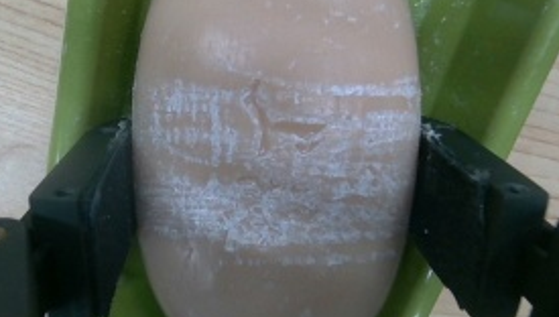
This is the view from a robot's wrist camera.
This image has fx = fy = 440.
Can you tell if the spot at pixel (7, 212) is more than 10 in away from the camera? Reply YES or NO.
NO.
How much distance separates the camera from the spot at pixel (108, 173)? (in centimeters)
7.1 cm.
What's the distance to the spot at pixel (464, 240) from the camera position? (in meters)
0.078 m.
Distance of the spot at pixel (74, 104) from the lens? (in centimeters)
8.3 cm.
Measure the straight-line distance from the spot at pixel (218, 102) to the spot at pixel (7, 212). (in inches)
3.8 in.
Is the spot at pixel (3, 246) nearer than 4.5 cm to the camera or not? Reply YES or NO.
NO.
